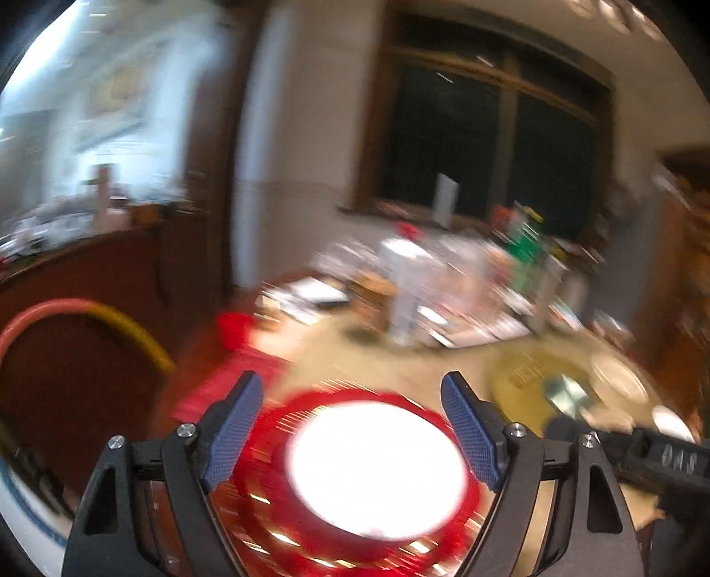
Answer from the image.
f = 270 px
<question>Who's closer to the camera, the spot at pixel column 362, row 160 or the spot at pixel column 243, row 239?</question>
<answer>the spot at pixel column 362, row 160</answer>
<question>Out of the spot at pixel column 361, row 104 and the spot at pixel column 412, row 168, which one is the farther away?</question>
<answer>the spot at pixel column 412, row 168</answer>
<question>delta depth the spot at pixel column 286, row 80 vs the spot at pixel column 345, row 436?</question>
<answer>1.12 meters</answer>
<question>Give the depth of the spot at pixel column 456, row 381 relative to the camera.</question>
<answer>0.10 meters</answer>
